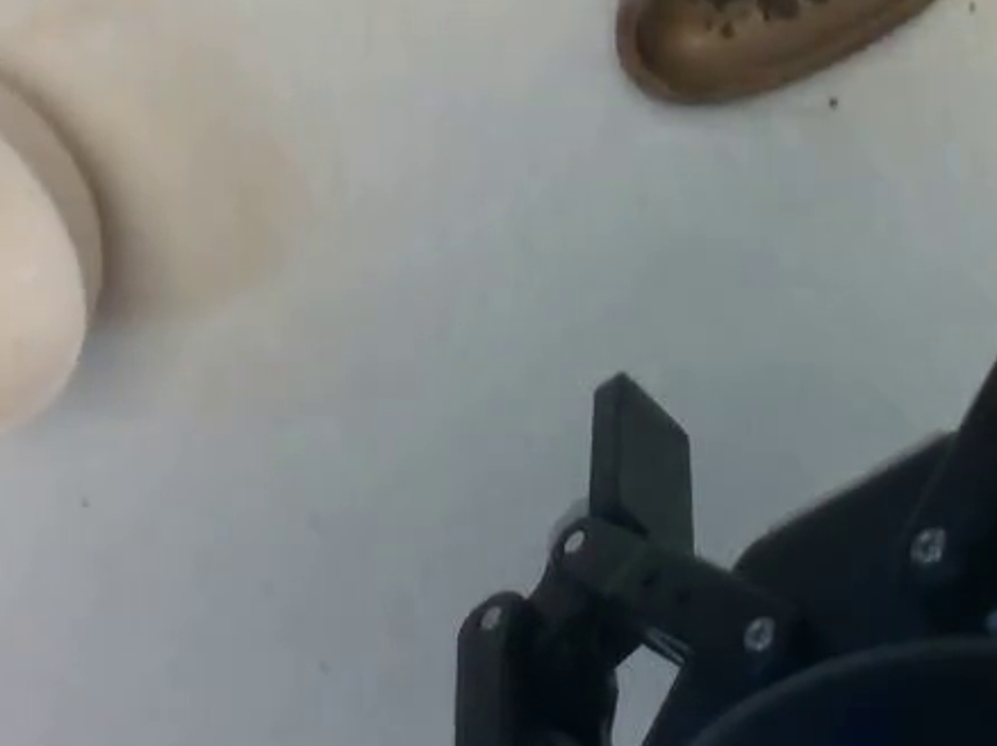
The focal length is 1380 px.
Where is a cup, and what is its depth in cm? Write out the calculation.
Location: (1, 253)
Edges: (21, 96), (21, 421)
Size in the image = 421 − 96 = 325 px
Actual size ≈ 9.4 cm
Depth = focal length × actual size / size in the image = 1380 × 9.4 / 325 = 39.9 cm
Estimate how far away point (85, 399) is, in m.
0.477
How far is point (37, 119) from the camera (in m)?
0.398
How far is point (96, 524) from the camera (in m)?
0.507
